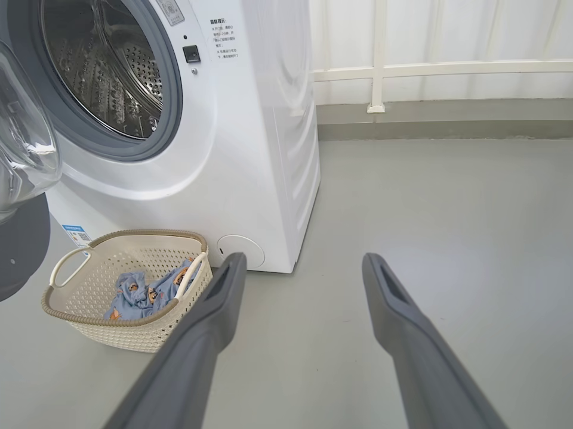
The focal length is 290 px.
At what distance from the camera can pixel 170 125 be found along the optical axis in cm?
49.4

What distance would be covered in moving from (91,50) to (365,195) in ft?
2.43

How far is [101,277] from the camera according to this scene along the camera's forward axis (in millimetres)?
643

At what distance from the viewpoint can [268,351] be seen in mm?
532

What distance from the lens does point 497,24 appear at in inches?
37.36

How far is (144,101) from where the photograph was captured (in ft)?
2.02

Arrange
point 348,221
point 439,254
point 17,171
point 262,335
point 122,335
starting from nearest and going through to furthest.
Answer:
point 17,171
point 122,335
point 262,335
point 439,254
point 348,221

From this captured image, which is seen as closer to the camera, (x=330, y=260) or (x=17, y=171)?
(x=17, y=171)

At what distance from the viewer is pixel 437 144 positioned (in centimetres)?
107.1

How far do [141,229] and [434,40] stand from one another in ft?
3.74

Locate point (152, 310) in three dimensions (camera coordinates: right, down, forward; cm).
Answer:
(-25.3, 18.3, 56.2)

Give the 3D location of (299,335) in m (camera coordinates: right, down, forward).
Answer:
(0.024, 0.225, 0.549)

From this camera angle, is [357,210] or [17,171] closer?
[17,171]

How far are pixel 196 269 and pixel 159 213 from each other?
0.542 feet

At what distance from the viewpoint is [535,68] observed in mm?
979

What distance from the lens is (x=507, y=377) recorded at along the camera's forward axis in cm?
43.4

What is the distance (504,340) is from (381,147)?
0.78 meters

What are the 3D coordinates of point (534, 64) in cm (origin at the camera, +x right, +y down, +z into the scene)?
(86.0, -52.2, 97.1)

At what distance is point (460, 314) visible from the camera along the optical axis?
53.1 cm

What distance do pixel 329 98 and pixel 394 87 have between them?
0.906 ft

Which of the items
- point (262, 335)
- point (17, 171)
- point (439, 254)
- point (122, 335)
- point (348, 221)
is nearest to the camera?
point (17, 171)

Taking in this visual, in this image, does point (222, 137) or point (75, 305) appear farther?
point (75, 305)

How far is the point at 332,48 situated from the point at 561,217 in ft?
3.07
